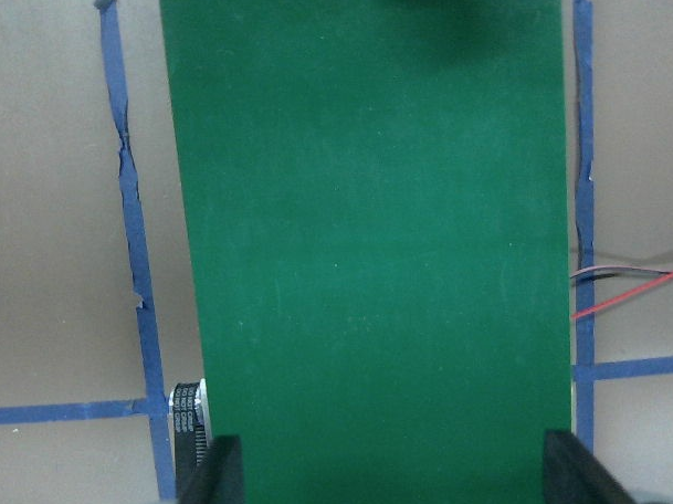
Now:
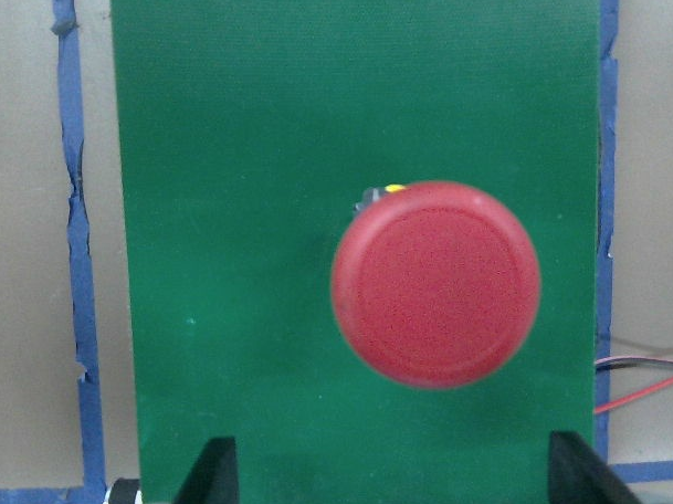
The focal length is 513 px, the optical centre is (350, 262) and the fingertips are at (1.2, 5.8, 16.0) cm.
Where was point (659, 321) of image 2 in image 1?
[637, 235]
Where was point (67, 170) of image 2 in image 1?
[116, 127]
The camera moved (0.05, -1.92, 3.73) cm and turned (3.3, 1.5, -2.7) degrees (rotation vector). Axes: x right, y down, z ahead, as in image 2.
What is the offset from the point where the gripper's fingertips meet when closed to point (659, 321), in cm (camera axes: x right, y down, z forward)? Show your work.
Same point in image 1: (637, 235)
Lens distortion: small
Corrected for the turn = (637, 235) rotated by (-3.3, -1.5, 2.7) degrees = (620, 278)
Disparity in y = 278 - 321 = -43 px
Pixels from centre = 278 - 262 = 16 px
Depth = (focal length * move down - pixels from centre * move ahead) / disparity = (513 * (-1.92) - 16 * 3.73) / (-43) = (-984.96 - 59.68) / (-43) = -1044.64 / (-43) = 24.3 cm
Right of the camera = (x - centre x) * depth / focal length = (659 - 350) * 24.3 / 513 = 14.6 cm
Down from the camera = (y - centre y) * depth / focal length = (321 - 262) * 24.3 / 513 = 2.8 cm
Offset = (right, down, depth) - fingertips = (14.6, 2.8, 24.3) - (1.2, 5.8, 16.0) = (13.4, -3.0, 8.3) cm
Between the fingers? no
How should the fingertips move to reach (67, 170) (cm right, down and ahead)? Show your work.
Same point in image 1: (116, 127)
Lens distortion: small
Corrected for the turn = (116, 127) rotated by (-3.3, -1.5, 2.7) degrees = (109, 146)
Disparity in x = 109 - 67 = 42 px
Pixels from centre = 109 - 350 = -241 px
Depth = (focal length * move right - pixels from centre * move ahead) / disparity = (513 * 0.05 - (-241) * 3.73) / 42 = (25.65 - (-898.93)) / 42 = 924.58 / 42 = 22.0 cm
Right of the camera = (x - centre x) * depth / focal length = (67 - 350) * 22.0 / 513 = -12.1 cm
Down from the camera = (y - centre y) * depth / focal length = (170 - 262) * 22.0 / 513 = -3.9 cm
Offset = (right, down, depth) - fingertips = (-12.1, -3.9, 22.0) - (1.2, 5.8, 16.0) = (-13.3, -9.7, 6.0) cm
Between the fingers? no
